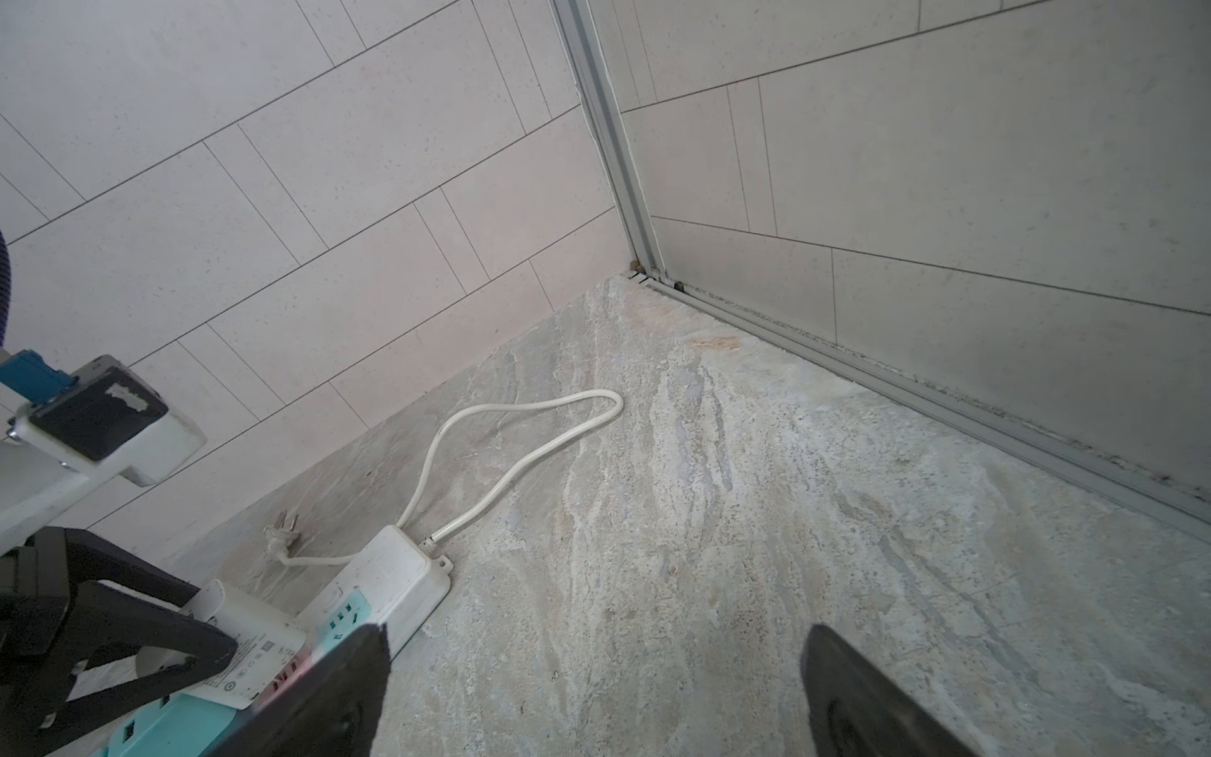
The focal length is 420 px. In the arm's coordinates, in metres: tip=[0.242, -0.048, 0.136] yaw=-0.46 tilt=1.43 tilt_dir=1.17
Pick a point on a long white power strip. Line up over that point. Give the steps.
Long white power strip: at (388, 587)
Spot straight below the gripper: below the image
Gap right in the image ≈ -0.201 m
Gap up in the image ≈ 0.124 m
Image right, in the arm's axes = (cos(yaw), sin(yaw)) = (cos(-0.46), sin(-0.46)) = (0.896, -0.444)
Image up, in the arm's axes = (-sin(yaw), cos(yaw)) = (0.444, 0.896)
Move = gap right × image right + gap up × image up = -0.201 × (0.896, -0.444) + 0.124 × (0.444, 0.896) = (-0.125, 0.200) m
New position = tip + move = (0.242, -0.048) + (-0.125, 0.200) = (0.117, 0.152) m
Distance to move = √((-0.125)² + 0.200²) = 0.236 m
Lined up already (within 0.02 m)? 0.236 ≥ 0.02, so no
